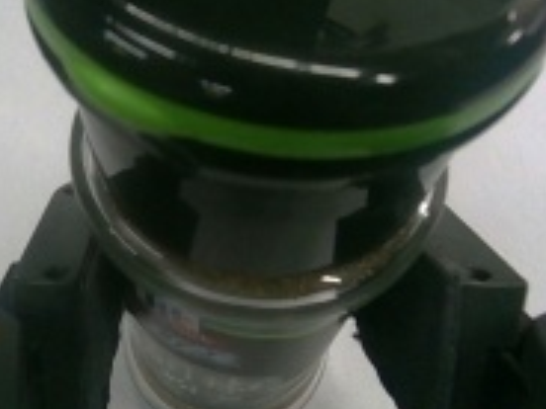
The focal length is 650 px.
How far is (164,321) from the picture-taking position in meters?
0.067

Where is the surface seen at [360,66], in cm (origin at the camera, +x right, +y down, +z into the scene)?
(0.5, -0.8, 3.8)

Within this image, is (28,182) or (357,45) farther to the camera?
(28,182)

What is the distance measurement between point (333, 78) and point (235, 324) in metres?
0.031

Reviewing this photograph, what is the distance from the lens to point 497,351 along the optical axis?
0.242 feet

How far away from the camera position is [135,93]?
3.8 centimetres

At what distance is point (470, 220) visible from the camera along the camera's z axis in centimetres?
16.3

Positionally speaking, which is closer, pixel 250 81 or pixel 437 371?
pixel 250 81

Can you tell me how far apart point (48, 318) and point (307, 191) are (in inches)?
1.41

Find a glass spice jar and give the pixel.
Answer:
(250, 368)

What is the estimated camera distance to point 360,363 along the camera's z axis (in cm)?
14.2

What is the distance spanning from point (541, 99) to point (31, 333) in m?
0.159

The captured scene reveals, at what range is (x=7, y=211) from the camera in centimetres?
15.0

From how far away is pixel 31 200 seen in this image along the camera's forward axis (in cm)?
15.3

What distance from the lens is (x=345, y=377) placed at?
0.460 feet

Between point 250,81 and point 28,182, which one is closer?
point 250,81

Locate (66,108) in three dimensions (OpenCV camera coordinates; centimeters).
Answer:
(-5.6, -2.6, 16.7)

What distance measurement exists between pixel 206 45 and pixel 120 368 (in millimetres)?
102
